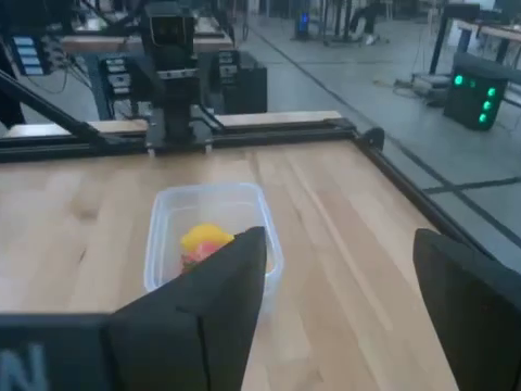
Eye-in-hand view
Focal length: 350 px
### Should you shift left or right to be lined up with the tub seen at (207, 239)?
left

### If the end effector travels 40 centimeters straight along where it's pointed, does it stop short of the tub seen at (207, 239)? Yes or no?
no

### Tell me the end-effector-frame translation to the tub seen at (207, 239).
left 12.6 centimeters, then down 14.3 centimeters, then forward 28.1 centimeters

